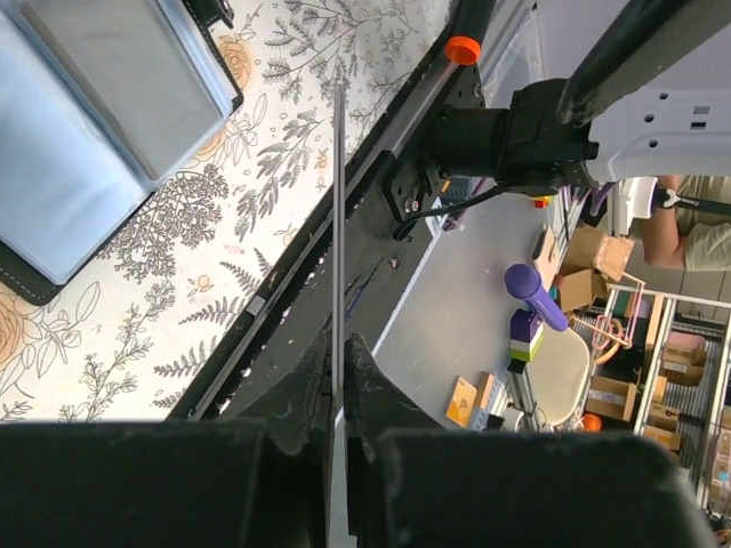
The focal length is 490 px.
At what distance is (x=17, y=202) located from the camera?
193 millimetres

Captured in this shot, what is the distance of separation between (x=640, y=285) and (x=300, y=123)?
4.434 meters

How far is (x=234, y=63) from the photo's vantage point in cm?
27.9

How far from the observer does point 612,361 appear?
12.966 ft

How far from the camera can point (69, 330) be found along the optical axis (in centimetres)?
22.5

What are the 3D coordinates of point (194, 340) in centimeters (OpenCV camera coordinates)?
(-10.2, 4.0, 28.8)

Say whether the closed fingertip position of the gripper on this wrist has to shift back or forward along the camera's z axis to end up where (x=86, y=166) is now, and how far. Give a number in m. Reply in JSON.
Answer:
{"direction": "forward", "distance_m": 0.064}

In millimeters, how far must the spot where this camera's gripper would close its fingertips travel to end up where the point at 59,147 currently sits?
153

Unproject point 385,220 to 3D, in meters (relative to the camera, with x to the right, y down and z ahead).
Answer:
(0.017, -0.047, 0.435)

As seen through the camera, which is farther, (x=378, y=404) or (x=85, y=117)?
(x=85, y=117)

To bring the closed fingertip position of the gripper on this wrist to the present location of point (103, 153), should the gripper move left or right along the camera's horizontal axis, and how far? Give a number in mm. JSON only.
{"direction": "left", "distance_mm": 111}

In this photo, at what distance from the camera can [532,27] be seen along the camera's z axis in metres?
0.654

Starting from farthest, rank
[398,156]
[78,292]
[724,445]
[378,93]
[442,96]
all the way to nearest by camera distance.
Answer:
[724,445]
[442,96]
[398,156]
[378,93]
[78,292]

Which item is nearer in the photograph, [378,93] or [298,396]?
[298,396]

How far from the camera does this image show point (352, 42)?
0.363 m

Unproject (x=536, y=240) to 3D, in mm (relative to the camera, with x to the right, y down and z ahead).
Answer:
(282, -56, 826)

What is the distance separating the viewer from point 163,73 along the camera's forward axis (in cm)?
23.2

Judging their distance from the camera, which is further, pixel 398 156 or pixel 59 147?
pixel 398 156

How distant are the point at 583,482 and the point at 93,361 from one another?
25.6cm

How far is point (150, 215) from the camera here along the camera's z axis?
251 mm

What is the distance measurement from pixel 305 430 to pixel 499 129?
40.8 centimetres

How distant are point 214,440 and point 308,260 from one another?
13.07 inches

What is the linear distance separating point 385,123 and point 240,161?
0.163 metres

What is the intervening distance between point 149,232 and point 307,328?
0.152 meters

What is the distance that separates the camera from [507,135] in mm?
416

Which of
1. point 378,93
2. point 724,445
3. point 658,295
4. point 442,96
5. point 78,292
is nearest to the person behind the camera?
point 78,292

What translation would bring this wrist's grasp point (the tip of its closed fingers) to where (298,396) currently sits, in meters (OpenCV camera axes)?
(-0.004, 0.003, -0.058)
